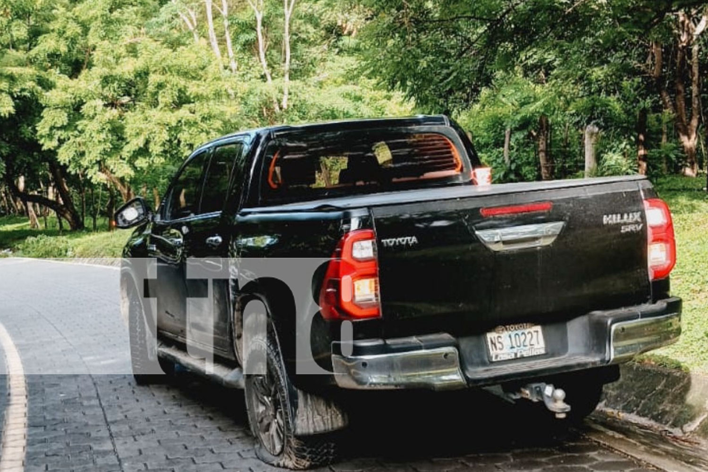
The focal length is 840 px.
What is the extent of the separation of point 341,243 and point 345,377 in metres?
0.66

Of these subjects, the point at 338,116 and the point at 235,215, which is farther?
the point at 338,116

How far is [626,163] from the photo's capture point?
2398 centimetres

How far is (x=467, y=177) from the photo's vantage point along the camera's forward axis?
604 cm

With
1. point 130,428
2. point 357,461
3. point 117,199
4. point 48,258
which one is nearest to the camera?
point 357,461

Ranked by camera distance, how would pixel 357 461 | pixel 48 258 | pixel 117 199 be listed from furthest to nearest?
pixel 117 199 > pixel 48 258 > pixel 357 461

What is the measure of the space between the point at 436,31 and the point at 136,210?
5.87 meters

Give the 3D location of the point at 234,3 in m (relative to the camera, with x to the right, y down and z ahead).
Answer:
(-5.40, -10.50, 37.84)

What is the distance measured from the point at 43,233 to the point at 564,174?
77.0 feet

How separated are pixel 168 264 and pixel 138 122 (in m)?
24.6

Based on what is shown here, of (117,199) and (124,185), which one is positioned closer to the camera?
(124,185)

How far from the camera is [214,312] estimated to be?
561 centimetres

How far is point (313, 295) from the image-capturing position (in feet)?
13.9

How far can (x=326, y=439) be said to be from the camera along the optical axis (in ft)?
15.6

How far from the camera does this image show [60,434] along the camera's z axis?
612cm

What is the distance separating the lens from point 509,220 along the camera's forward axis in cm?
422

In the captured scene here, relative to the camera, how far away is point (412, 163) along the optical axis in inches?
232

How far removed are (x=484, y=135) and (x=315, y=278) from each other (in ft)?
99.8

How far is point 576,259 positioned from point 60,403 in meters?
4.84

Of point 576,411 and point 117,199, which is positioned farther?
point 117,199

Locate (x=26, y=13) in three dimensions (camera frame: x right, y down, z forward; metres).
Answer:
(-13.16, -8.93, 33.69)

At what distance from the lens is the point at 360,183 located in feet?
18.7

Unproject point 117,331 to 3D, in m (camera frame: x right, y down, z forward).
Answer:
(-3.20, 1.29, 11.34)
